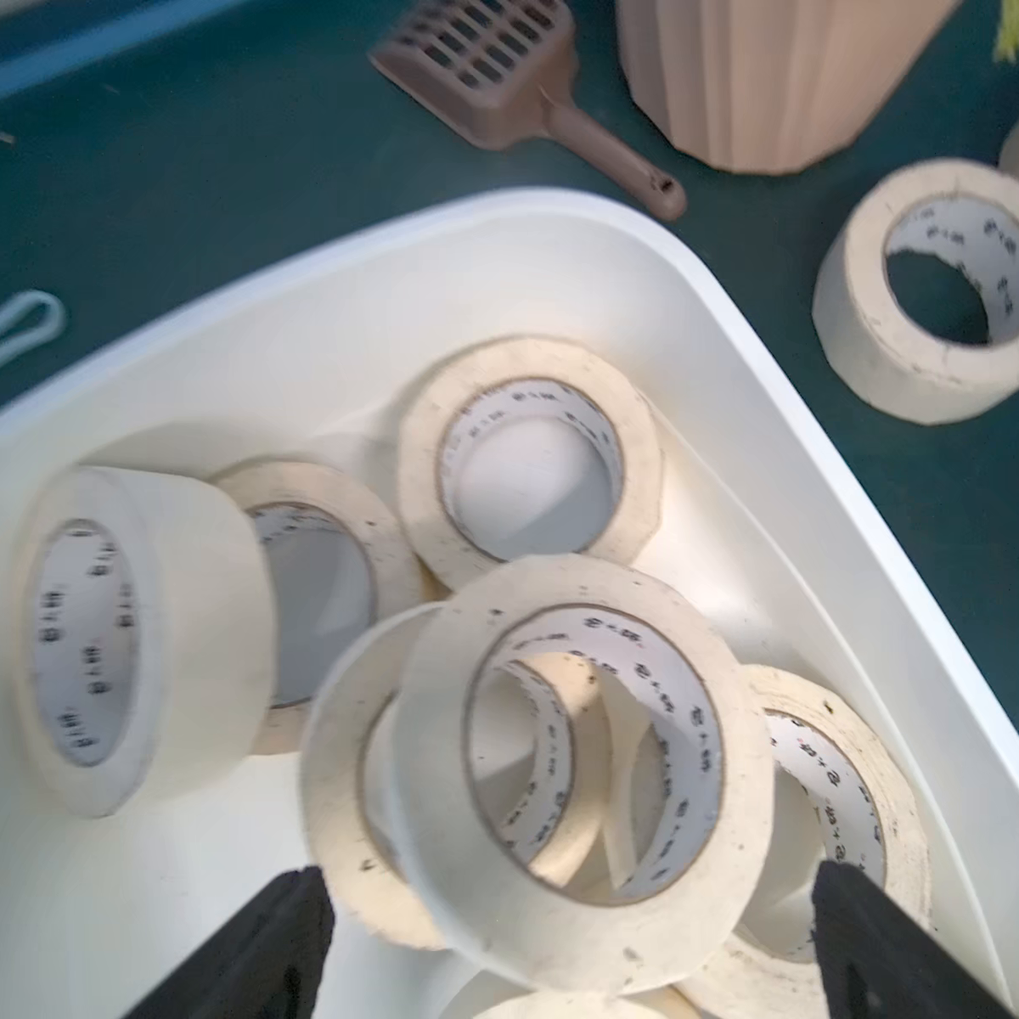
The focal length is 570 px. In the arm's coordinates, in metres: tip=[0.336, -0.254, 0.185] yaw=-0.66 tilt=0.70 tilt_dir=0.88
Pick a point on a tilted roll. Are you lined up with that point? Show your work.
Tilted roll: at (582, 775)
Spot straight below the gripper: (565, 750)
Offset right in the picture ≈ 0.007 m
Offset up in the picture ≈ -0.009 m
Picture right, in the arm's axes = (cos(yaw), sin(yaw)) = (cos(-0.66), sin(-0.66)) = (0.790, -0.613)
Picture up, in the arm's axes = (-sin(yaw), cos(yaw)) = (0.613, 0.790)
Move = offset right × picture right + offset up × picture up = 0.007 × (0.790, -0.613) + (-0.009) × (0.613, 0.790) = (0.000, -0.011) m
New position = tip + move = (0.336, -0.254) + (0.000, -0.011) = (0.336, -0.265) m
Length of the move = √(0.000² + (-0.011)²) = 0.011 m
Lined up (within 0.02 m)? 0.011 < 0.02, so yes
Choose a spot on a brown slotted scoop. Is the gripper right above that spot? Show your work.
Brown slotted scoop: at (507, 71)
Spot straight below the gripper: (565, 750)
Offset right in the picture ≈ -0.031 m
Offset up in the picture ≈ 0.315 m
Picture right, in the arm's axes = (cos(yaw), sin(yaw)) = (cos(-0.66), sin(-0.66)) = (0.790, -0.613)
Picture up, in the arm's axes = (-sin(yaw), cos(yaw)) = (0.613, 0.790)
Move = offset right × picture right + offset up × picture up = -0.031 × (0.790, -0.613) + 0.315 × (0.613, 0.790) = (0.169, 0.268) m
New position = tip + move = (0.336, -0.254) + (0.169, 0.268) = (0.505, 0.014) m
Length of the move = √(0.169² + 0.268²) = 0.317 m
Lined up (within 0.02 m)? 0.317 ≥ 0.02, so no
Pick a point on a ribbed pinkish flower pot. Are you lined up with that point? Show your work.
Ribbed pinkish flower pot: at (757, 79)
Spot straight below the gripper: (565, 750)
Offset right in the picture ≈ 0.085 m
Offset up in the picture ≈ 0.271 m
Picture right, in the arm's axes = (cos(yaw), sin(yaw)) = (cos(-0.66), sin(-0.66)) = (0.790, -0.613)
Picture up, in the arm's axes = (-sin(yaw), cos(yaw)) = (0.613, 0.790)
Move = offset right × picture right + offset up × picture up = 0.085 × (0.790, -0.613) + 0.271 × (0.613, 0.790) = (0.233, 0.162) m
New position = tip + move = (0.336, -0.254) + (0.233, 0.162) = (0.569, -0.092) m
Length of the move = √(0.233² + 0.162²) = 0.284 m
Lined up (within 0.02 m)? 0.284 ≥ 0.02, so no
